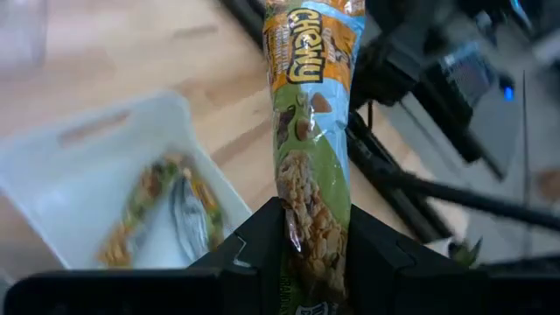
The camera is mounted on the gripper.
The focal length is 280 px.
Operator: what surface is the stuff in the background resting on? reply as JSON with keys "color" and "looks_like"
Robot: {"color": "light tan", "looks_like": "wood tabletop"}
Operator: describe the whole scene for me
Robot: A black gripper is holding a Chewy granola bar upright in front of the camera. Behind it, out of focus, a white bin with a few wrapped items in it sits on a light wood-look surface. Black robot or equipment parts and cables fill the right side.
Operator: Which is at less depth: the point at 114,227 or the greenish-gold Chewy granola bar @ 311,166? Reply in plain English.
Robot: It's the greenish-gold Chewy granola bar @ 311,166.
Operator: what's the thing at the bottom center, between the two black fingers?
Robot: a wrapped Chewy granola bar
